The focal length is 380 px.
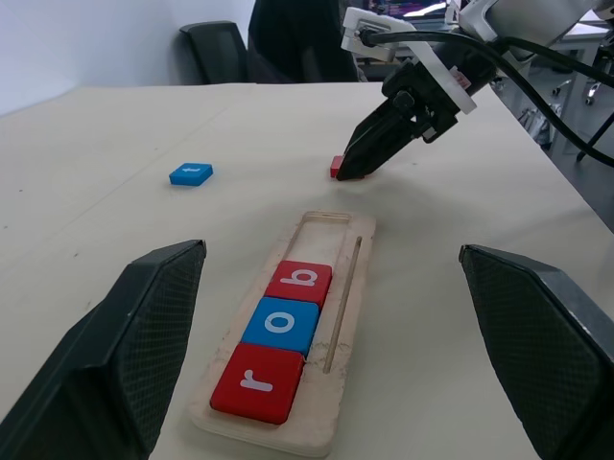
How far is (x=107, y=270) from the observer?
9.91 inches

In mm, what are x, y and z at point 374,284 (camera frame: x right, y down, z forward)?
(41, 32, 228)

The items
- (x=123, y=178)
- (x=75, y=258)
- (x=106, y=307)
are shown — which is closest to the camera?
(x=106, y=307)

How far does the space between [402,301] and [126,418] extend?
0.174m

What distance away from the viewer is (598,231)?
25.6 cm

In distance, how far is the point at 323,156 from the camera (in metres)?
0.394

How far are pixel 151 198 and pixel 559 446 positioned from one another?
0.337m

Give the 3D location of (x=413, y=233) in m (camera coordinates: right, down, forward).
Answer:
(0.075, 0.001, 0.269)

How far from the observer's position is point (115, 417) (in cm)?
6.1

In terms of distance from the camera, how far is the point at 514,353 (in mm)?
77

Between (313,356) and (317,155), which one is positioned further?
(317,155)

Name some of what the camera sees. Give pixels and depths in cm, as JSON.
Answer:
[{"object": "red block", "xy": [336, 166], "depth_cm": 34.2}]

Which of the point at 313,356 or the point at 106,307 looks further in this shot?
the point at 313,356

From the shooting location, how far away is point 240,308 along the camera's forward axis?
0.207 meters

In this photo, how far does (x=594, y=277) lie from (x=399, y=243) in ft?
0.372

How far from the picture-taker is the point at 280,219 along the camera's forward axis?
0.296 m

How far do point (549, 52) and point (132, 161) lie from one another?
39.2cm

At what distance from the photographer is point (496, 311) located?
0.085 m
